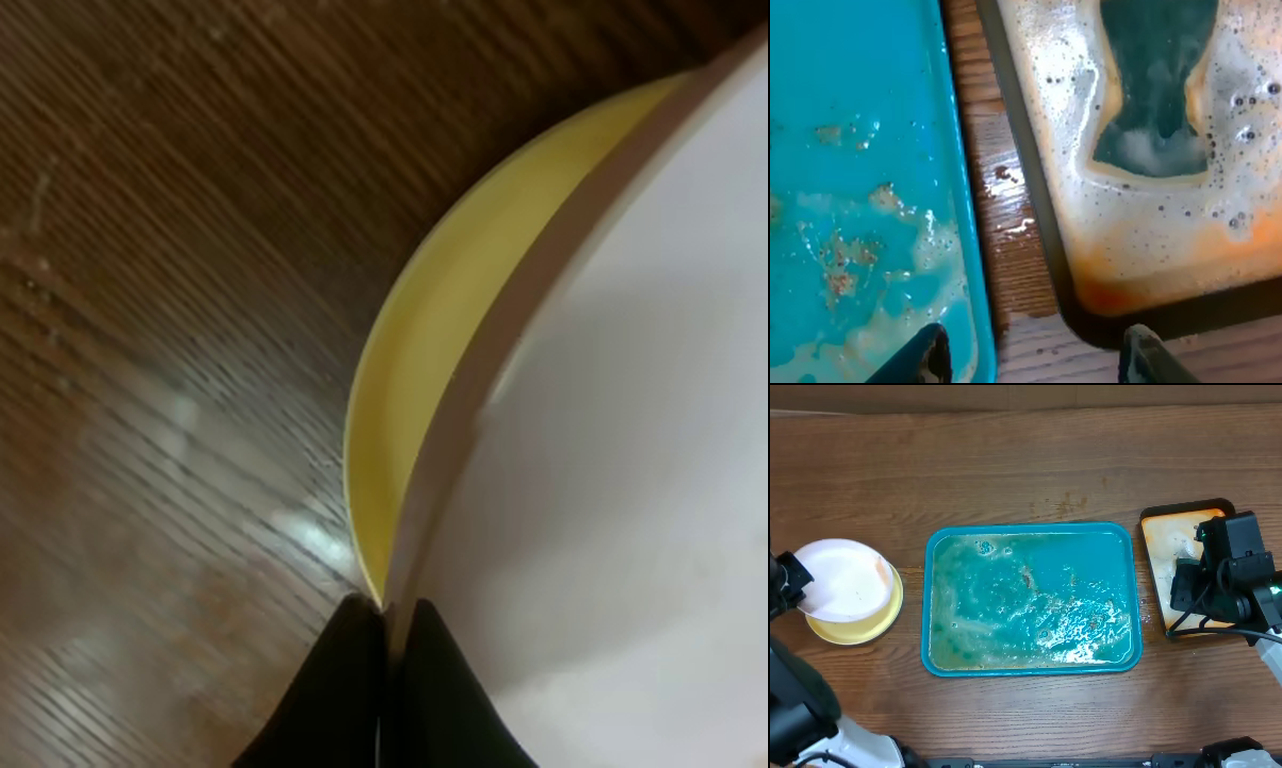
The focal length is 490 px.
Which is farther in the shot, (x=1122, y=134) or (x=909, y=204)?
(x=909, y=204)

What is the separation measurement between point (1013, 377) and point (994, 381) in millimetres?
19

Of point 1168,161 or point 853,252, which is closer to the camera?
point 1168,161

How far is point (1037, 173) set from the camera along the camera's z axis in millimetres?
256

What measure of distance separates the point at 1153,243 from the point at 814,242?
187 mm

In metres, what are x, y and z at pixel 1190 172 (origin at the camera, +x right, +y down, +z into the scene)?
(0.083, -0.010, 0.244)

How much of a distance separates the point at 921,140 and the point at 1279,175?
18.5 centimetres

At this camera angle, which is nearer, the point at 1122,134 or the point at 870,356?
the point at 1122,134

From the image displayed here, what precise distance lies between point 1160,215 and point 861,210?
0.532 feet

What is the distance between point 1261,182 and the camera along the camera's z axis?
24.0 cm

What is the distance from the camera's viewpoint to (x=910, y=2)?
26.1cm

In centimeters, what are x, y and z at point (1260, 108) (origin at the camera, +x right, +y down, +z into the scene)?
(11.6, -4.1, 23.8)

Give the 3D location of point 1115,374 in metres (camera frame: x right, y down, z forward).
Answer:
(0.049, 0.099, 0.266)

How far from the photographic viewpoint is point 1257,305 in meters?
0.242

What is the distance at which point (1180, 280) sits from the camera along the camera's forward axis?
9.92 inches

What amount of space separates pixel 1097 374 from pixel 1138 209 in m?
0.094

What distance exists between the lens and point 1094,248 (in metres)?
0.255

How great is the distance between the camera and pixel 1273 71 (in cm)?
23.5

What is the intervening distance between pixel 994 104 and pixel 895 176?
0.222ft

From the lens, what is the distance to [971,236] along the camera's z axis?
0.836 ft

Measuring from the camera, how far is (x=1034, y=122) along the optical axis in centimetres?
25.1
